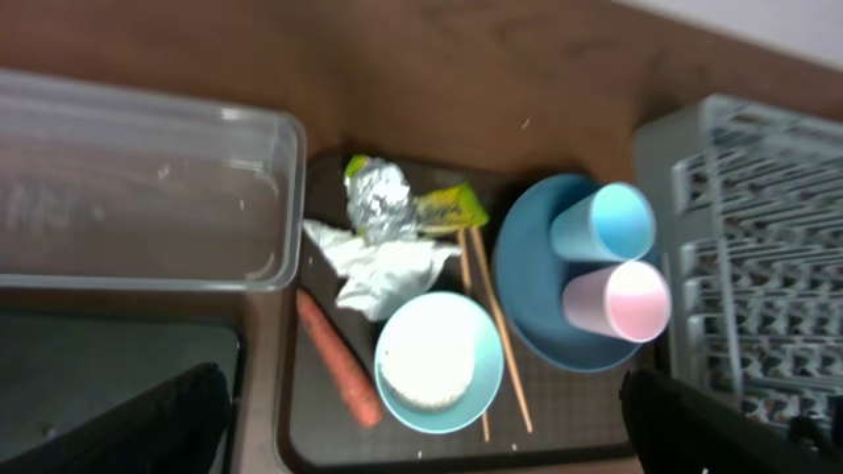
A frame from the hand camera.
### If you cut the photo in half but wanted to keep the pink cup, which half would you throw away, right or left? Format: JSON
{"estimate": "left"}

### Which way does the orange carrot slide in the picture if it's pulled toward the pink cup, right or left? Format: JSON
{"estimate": "right"}

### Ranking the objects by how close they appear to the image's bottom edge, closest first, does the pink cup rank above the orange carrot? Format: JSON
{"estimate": "no"}

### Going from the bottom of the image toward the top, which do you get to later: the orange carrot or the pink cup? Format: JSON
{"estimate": "the pink cup"}

